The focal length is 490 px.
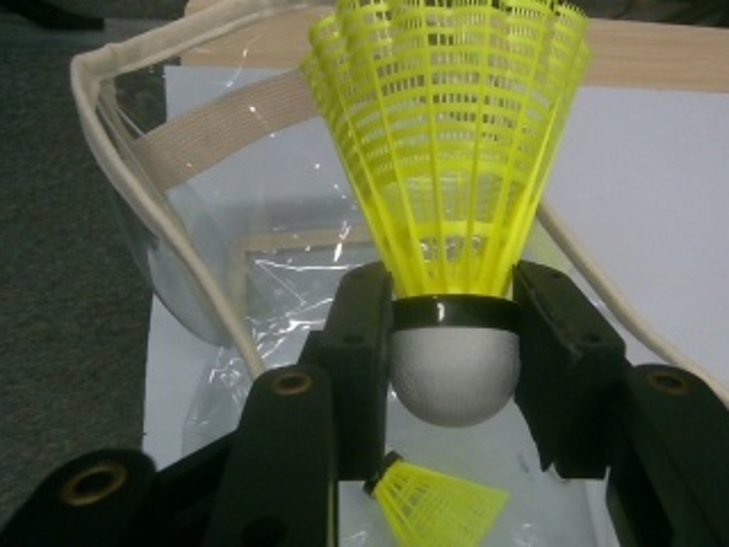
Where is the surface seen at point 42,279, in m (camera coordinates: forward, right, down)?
(1.021, -0.636, 0.011)

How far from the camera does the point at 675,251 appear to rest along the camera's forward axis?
13.91 inches

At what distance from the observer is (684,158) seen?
0.385 metres

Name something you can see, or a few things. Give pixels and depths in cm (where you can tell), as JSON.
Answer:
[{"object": "shuttlecock", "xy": [452, 331], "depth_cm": 9.1}, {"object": "bag", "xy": [194, 215]}]

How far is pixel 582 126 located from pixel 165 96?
315 millimetres

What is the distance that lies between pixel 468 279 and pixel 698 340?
0.321m

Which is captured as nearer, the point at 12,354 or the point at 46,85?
the point at 12,354

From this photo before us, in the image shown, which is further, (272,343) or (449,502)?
(272,343)

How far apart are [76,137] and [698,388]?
4.289 feet

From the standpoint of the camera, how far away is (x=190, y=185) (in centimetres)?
32.6

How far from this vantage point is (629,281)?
13.36 inches

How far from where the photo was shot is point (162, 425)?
280 millimetres

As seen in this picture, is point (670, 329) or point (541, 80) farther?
point (670, 329)

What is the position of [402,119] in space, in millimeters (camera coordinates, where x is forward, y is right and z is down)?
(93, 7, -29)

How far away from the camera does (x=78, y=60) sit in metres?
0.178

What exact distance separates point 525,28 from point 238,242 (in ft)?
0.829

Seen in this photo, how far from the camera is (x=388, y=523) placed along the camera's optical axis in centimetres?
25.2

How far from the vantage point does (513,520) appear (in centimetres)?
27.4
